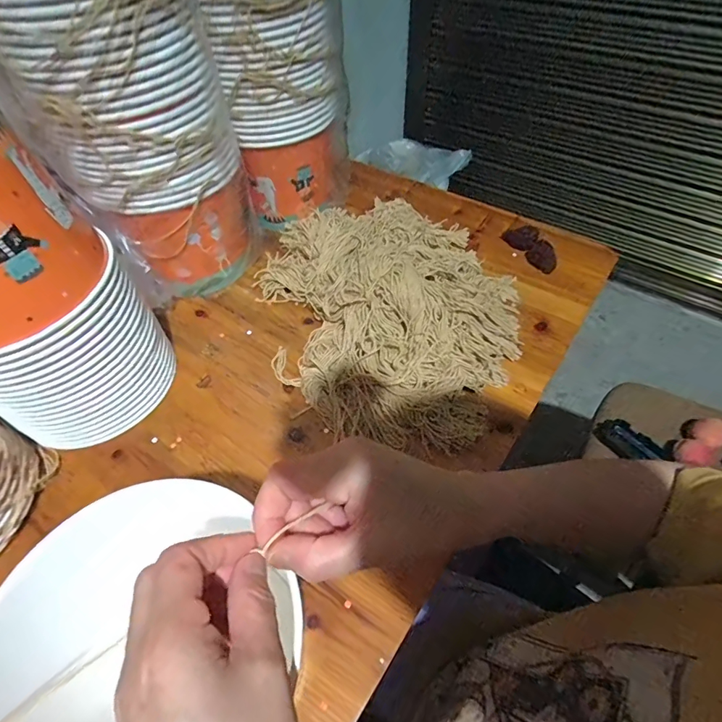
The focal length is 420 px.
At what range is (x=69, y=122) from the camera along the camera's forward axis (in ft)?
1.14

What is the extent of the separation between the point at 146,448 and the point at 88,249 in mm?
191

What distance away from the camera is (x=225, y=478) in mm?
392

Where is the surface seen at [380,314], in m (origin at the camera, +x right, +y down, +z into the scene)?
(0.021, -0.049, 0.442)

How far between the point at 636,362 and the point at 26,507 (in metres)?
1.54

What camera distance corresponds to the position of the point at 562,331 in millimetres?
480

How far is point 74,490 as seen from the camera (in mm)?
386

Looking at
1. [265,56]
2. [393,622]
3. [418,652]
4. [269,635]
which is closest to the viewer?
[269,635]

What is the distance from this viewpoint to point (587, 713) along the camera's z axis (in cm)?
22.7

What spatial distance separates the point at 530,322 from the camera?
49.2 cm

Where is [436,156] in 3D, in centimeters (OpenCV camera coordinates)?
(22.4, -60.9, 125.1)

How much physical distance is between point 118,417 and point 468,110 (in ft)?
4.02

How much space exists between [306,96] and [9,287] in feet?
1.18

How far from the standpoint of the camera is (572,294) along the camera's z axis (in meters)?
0.51

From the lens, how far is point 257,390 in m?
0.45

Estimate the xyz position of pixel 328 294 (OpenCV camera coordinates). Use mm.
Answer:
(-35, -73, 461)

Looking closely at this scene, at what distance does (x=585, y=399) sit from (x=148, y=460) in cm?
116.2

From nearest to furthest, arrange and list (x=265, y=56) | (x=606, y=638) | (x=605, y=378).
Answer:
(x=606, y=638)
(x=265, y=56)
(x=605, y=378)

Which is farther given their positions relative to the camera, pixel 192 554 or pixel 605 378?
pixel 605 378

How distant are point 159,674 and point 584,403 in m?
1.26

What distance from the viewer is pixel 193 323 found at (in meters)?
0.51

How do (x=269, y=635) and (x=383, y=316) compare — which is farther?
(x=383, y=316)

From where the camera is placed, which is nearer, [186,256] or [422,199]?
[186,256]
